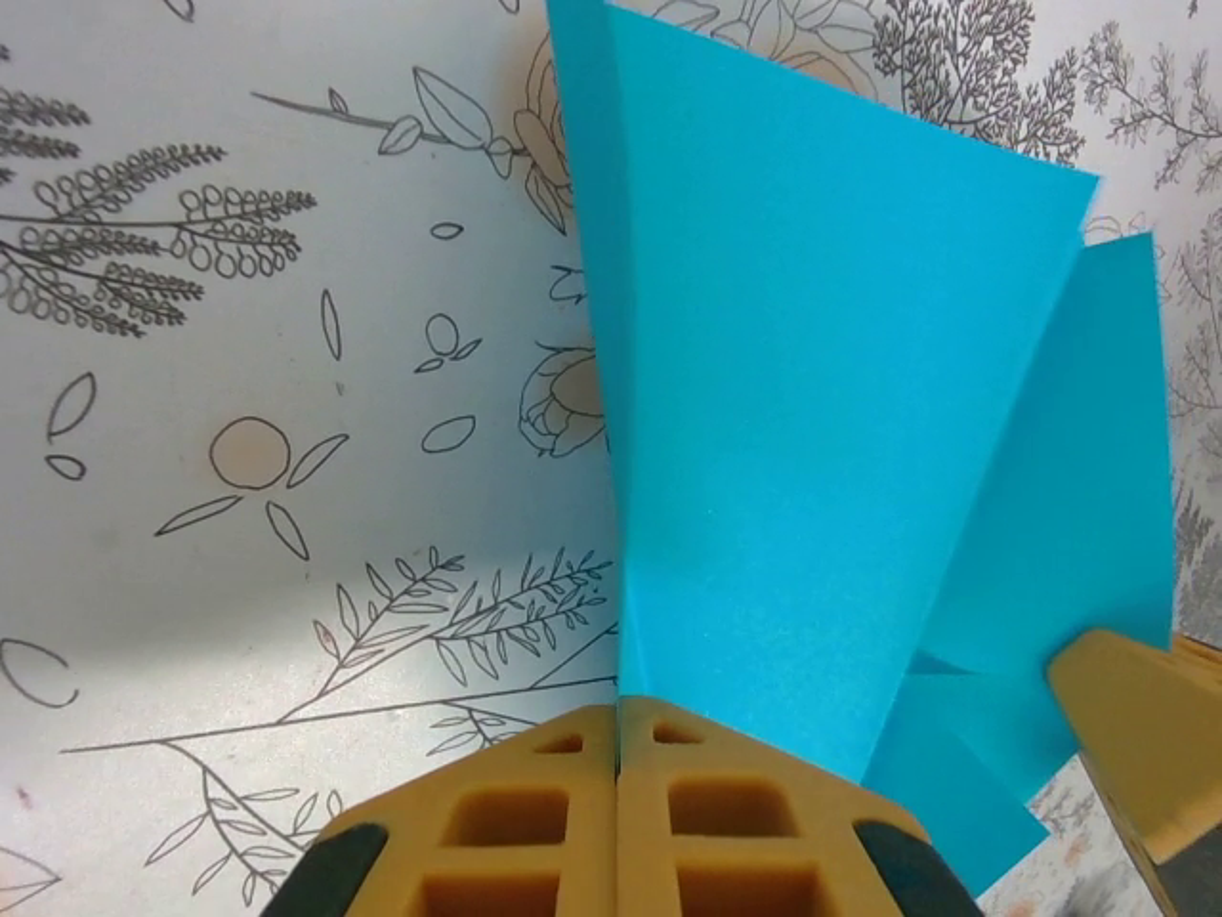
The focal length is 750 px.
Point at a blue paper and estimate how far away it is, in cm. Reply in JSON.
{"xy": [821, 304], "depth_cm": 11.1}
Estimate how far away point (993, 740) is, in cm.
16.6
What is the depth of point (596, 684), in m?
0.136
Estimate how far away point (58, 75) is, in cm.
7.3
